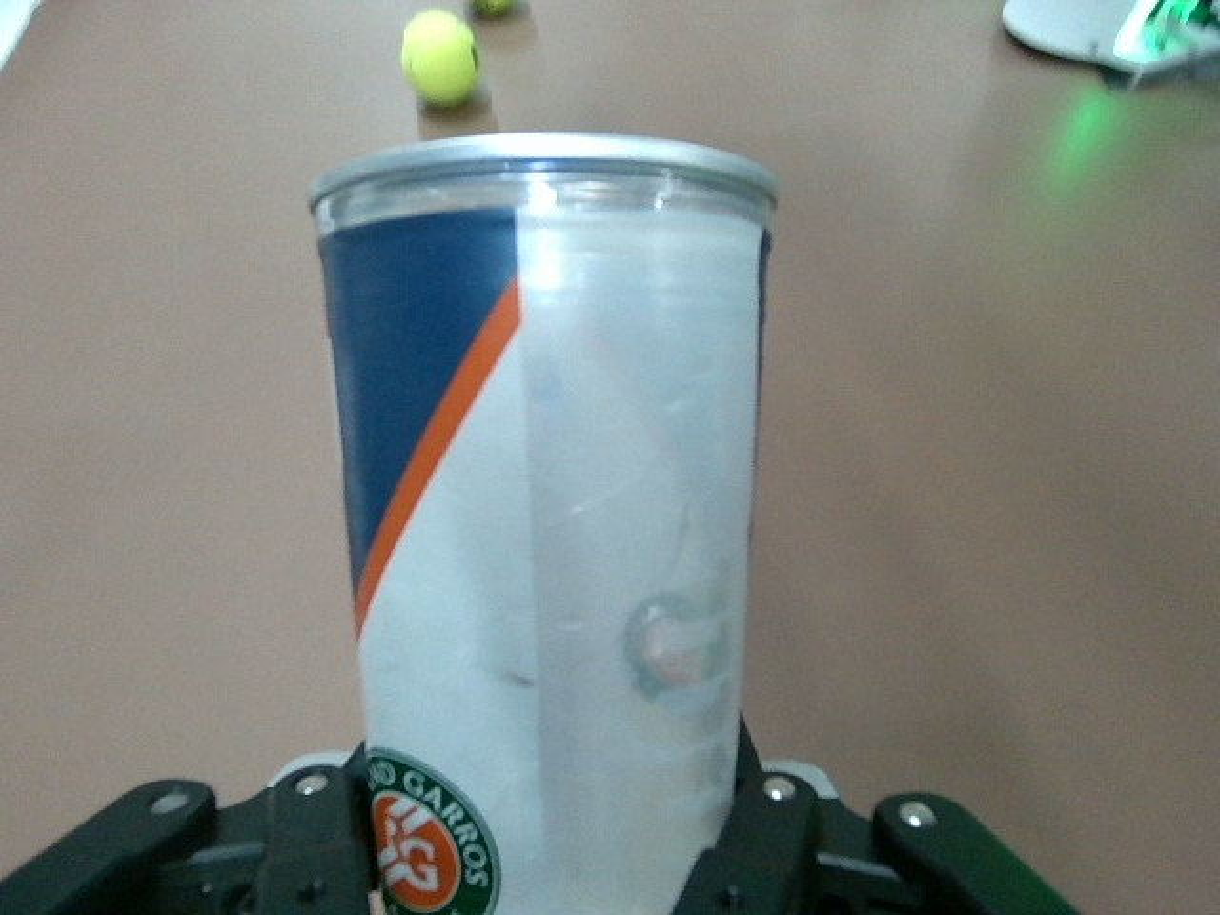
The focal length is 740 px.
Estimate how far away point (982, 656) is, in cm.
34.2
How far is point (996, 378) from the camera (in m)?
0.439
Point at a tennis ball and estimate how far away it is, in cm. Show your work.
Pixel: (439, 58)
Endpoints: (401, 58), (477, 58)
Apparent size = 477 − 401 = 76 px
Real size ≈ 6.2 cm
Distance = focal length × real size ÷ apparent size = 740 × 6.2 ÷ 76 = 60.4 cm
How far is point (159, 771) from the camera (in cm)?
32.3
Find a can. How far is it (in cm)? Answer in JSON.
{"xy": [544, 296], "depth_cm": 8.7}
